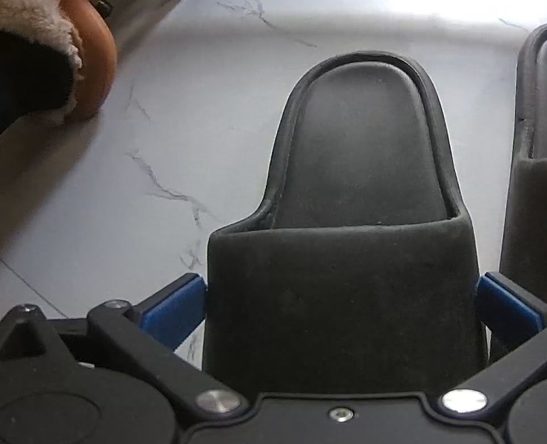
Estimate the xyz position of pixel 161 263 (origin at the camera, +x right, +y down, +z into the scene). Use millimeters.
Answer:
(-68, 26, 249)

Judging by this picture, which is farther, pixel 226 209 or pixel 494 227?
pixel 226 209

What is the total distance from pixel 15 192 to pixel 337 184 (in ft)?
1.024

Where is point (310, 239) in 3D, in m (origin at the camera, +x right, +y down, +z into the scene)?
(0.012, 0.006, 0.141)

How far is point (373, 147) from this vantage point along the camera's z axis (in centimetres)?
19.6

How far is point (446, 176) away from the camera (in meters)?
0.175

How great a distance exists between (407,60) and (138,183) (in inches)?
7.69

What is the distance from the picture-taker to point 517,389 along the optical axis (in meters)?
0.056

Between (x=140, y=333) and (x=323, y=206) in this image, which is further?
(x=323, y=206)

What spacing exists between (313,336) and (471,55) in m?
0.225

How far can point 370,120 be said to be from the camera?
204 mm

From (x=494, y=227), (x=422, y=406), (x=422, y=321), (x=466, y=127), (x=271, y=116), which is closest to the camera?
(x=422, y=406)

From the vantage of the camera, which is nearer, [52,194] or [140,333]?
[140,333]

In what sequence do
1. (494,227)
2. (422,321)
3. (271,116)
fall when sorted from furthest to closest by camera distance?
(271,116)
(494,227)
(422,321)

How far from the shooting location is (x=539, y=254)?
5.79 inches

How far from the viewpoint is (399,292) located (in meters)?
0.130

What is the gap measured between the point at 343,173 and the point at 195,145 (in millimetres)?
131

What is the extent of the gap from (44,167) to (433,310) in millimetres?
346

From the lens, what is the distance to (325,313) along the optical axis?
131 millimetres

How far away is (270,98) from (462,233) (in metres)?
0.189

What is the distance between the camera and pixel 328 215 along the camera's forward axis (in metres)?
0.185

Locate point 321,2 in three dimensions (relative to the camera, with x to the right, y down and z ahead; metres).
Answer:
(0.036, -0.187, 0.325)

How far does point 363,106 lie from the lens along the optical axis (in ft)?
0.681
